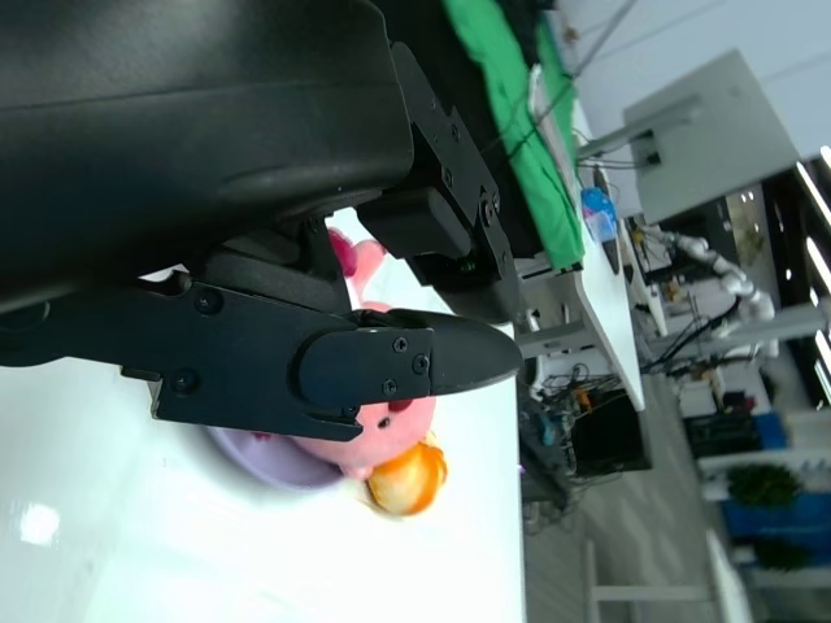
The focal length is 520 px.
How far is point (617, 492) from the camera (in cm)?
381.8
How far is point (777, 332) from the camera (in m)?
2.29
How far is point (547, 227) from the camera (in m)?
1.03
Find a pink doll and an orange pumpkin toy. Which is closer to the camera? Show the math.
Pink doll: at (383, 421), depth ≈ 35.6 cm
Orange pumpkin toy: at (407, 478), depth ≈ 44.3 cm
Depths: 35.6 < 44.3
Closer to the camera: pink doll
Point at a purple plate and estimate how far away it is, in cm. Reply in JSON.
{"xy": [253, 457], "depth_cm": 33.0}
